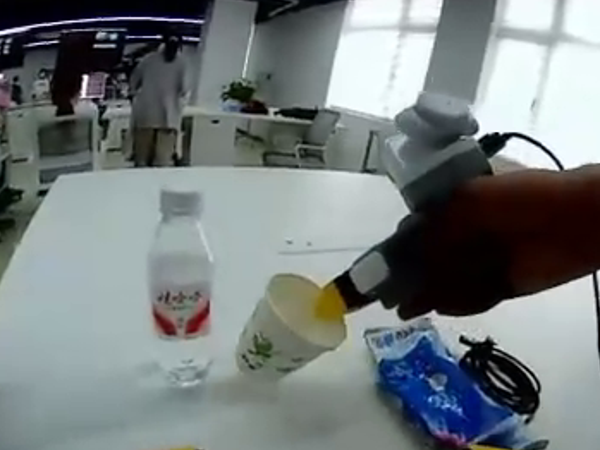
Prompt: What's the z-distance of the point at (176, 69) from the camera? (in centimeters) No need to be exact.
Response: ~249 centimeters

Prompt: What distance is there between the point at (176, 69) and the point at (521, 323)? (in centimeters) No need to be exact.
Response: ~274 centimeters

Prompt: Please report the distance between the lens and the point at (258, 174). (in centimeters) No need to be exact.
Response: ~107 centimeters

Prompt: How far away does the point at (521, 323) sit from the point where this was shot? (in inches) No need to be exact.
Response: ~19 inches

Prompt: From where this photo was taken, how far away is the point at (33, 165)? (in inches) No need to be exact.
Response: ~72 inches

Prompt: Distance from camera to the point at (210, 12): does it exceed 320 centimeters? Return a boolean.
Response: true

